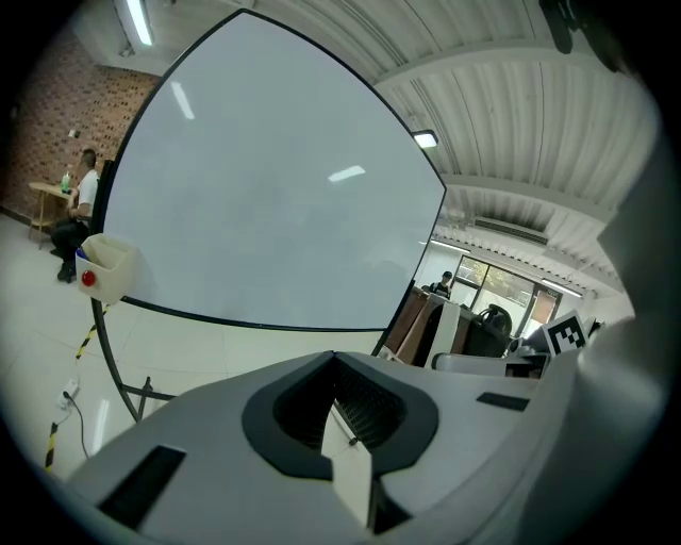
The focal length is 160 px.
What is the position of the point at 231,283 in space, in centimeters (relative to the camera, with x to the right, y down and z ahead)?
(-28.6, 4.4, 39.1)

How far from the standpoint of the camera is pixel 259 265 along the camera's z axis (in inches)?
16.53

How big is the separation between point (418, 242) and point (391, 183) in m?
0.371

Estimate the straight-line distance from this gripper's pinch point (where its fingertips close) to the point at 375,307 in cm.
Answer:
68.9

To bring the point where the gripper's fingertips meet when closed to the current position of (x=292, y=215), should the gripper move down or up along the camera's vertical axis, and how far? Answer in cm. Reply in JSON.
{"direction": "up", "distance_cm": 19.6}

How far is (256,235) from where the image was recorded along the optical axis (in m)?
0.393

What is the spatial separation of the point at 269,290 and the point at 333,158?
434mm

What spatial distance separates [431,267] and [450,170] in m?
3.729

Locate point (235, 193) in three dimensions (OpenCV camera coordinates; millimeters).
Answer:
(-245, -179, 333)

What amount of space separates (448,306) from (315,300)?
44.1cm

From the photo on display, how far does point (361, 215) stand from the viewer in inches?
21.38

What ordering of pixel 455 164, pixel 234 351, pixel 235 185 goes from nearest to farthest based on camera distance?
pixel 235 185 < pixel 234 351 < pixel 455 164

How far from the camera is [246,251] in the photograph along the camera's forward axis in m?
0.391

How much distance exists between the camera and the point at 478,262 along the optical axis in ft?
14.122

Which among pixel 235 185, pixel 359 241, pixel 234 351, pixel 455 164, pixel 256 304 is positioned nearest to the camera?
pixel 235 185

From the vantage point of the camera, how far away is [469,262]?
451.6 cm

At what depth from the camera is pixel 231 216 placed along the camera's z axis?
0.346 metres

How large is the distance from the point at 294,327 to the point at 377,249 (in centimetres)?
43.6

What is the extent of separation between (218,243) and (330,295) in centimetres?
39.6

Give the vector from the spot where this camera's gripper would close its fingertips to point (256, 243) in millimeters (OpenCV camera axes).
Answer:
(-220, -117, 290)

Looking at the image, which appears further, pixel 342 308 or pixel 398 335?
pixel 398 335

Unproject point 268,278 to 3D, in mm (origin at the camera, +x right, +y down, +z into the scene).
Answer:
(-197, 32, 445)

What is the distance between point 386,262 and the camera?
70.1cm

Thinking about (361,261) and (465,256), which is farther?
(465,256)

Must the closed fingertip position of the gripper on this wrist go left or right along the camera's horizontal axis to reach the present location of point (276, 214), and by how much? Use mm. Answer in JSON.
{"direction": "left", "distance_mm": 170}

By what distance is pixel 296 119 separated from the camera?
1.077ft

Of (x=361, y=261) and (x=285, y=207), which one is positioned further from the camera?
(x=361, y=261)
